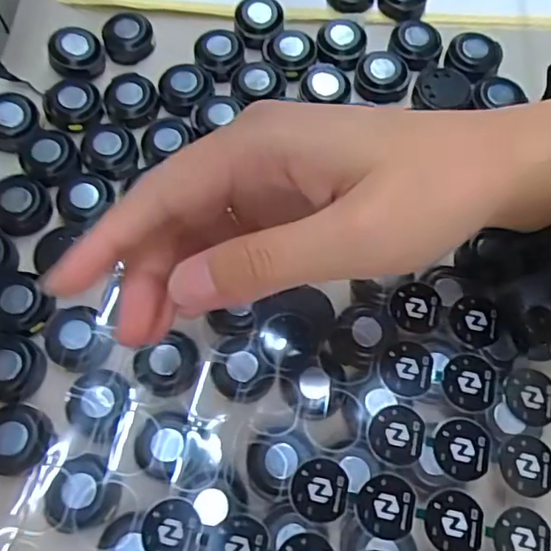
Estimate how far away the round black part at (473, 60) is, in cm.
31.8
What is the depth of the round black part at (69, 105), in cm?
30.5
